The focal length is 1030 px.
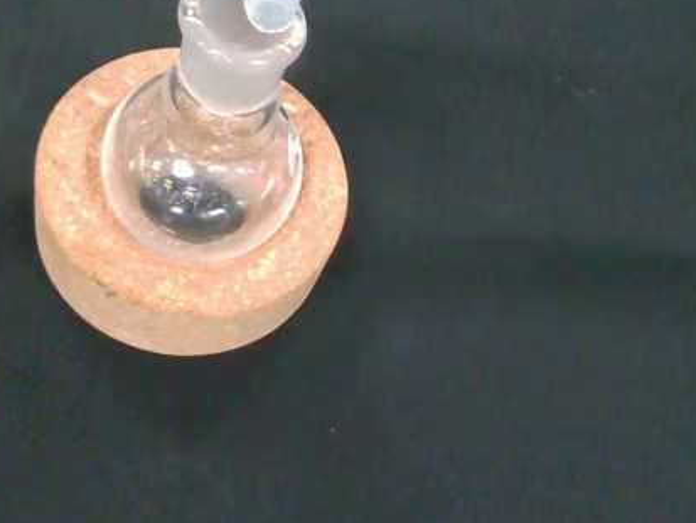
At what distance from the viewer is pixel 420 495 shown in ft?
0.901

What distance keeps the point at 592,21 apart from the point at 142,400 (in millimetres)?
210

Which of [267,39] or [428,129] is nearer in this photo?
[267,39]

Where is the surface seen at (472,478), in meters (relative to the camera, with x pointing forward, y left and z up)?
(0.280, -0.034, -0.058)

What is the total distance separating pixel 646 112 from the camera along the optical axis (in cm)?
35.3

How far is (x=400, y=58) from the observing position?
334mm

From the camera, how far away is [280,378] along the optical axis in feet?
0.912

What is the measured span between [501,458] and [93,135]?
0.452ft

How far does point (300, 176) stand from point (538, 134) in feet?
0.345

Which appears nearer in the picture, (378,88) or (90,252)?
(90,252)

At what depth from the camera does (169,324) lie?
0.253 metres

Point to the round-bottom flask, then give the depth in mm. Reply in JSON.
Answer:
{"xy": [203, 145], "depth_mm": 240}

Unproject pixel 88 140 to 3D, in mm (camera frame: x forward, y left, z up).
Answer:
(256, 63, 30)

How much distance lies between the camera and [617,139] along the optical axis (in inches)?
13.55

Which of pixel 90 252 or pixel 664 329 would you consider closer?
pixel 90 252

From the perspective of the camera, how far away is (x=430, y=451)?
28.1 cm

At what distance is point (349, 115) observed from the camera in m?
0.320

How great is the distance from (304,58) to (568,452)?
14.5 centimetres
